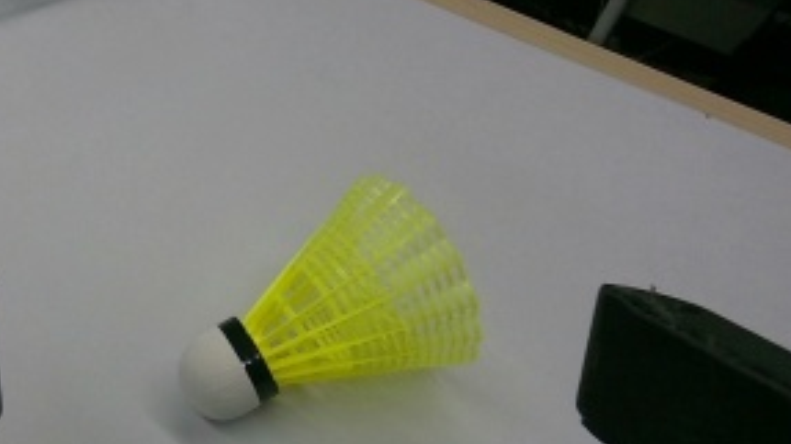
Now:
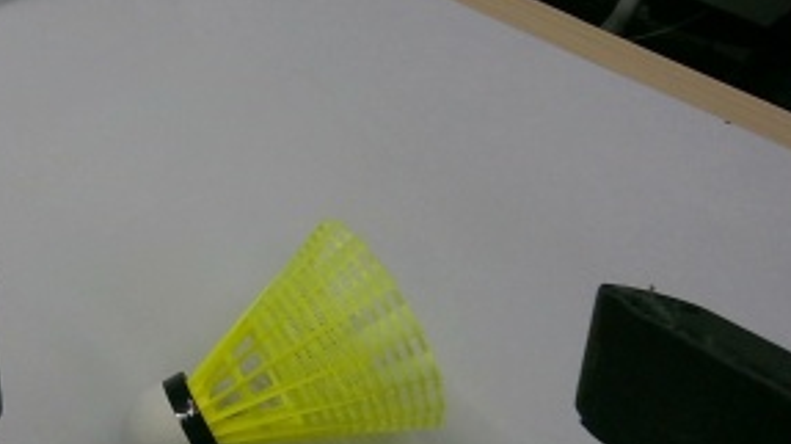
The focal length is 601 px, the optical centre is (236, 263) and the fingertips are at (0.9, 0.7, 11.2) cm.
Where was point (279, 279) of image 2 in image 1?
[324, 228]
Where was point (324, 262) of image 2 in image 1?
[367, 208]
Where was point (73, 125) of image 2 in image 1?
[104, 117]
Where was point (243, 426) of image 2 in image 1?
[297, 359]
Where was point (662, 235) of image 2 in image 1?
[663, 216]
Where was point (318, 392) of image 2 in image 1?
[366, 324]
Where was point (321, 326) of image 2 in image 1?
[367, 262]
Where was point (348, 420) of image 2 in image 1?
[393, 351]
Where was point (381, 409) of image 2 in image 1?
[423, 338]
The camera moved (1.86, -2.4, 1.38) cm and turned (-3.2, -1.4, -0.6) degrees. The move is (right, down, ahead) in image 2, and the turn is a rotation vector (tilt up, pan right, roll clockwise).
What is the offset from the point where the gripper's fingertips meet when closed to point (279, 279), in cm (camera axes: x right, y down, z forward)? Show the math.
Same point in image 1: (324, 228)
Lens distortion: small
With the camera's turn undone = (324, 228) rotated by (3.2, 1.4, 0.6) degrees = (340, 195)
Shift in y = 195 - 279 = -84 px
Pixels from centre = 195 - 263 = -68 px
Depth = (focal length * move down - pixels from centre * move ahead) / shift = (601 * (-2.4) - (-68) * 1.38) / (-84) = (-1442.4 - (-93.84)) / (-84) = -1348.56 / (-84) = 16.1 cm
Right of the camera = (x - centre x) * depth / focal length = (279 - 236) * 16.1 / 601 = 1.2 cm
Down from the camera = (y - centre y) * depth / focal length = (279 - 263) * 16.1 / 601 = 0.4 cm
From the fingertips = (right, down, depth) - fingertips = (1.2, 0.4, 16.1) - (0.9, 0.7, 11.2) = (0.3, -0.3, 4.9) cm
If I closed now, would that point be between the fingertips? no
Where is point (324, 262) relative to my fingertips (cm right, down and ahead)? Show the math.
Same point in image 1: (367, 208)
Lens distortion: small
With the camera's turn undone = (367, 208) rotated by (3.2, 1.4, 0.6) degrees = (384, 175)
Shift in y = 175 - 262 = -87 px
Pixels from centre = 175 - 263 = -88 px
Depth = (focal length * move down - pixels from centre * move ahead) / shift = (601 * (-2.4) - (-88) * 1.38) / (-87) = (-1442.4 - (-121.44)) / (-87) = -1320.96 / (-87) = 15.2 cm
Right of the camera = (x - centre x) * depth / focal length = (324 - 236) * 15.2 / 601 = 2.2 cm
Down from the camera = (y - centre y) * depth / focal length = (262 - 263) * 15.2 / 601 = 0.0 cm
From the fingertips = (right, down, depth) - fingertips = (2.2, 0.0, 15.2) - (0.9, 0.7, 11.2) = (1.3, -0.7, 4.0) cm
If I closed now, would that point be between the fingertips? no
